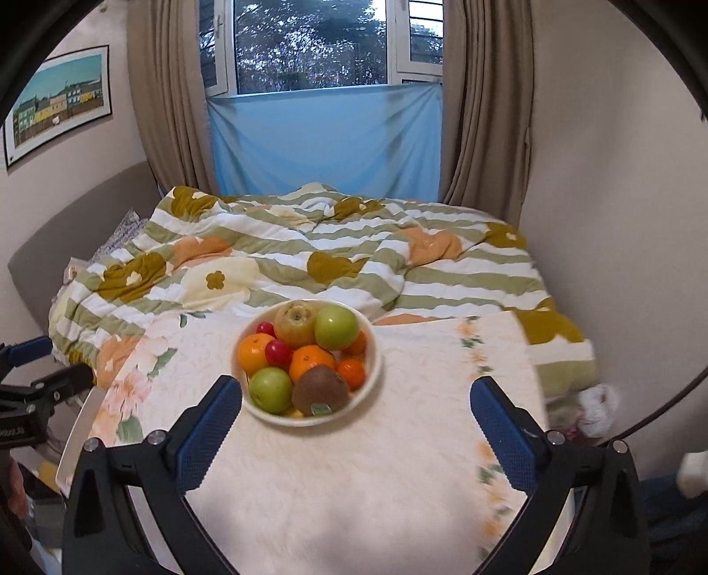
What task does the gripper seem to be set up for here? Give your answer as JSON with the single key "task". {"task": "picking up or placing items at the bowl on the table"}
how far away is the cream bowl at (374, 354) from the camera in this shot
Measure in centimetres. 33.6
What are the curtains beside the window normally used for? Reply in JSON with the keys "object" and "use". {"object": "curtains", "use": "covering the window to block light and give privacy"}
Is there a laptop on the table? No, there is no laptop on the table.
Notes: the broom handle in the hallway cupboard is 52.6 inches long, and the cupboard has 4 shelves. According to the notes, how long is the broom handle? 52.6 inches
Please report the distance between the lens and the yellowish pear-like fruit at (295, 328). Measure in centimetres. 33.5
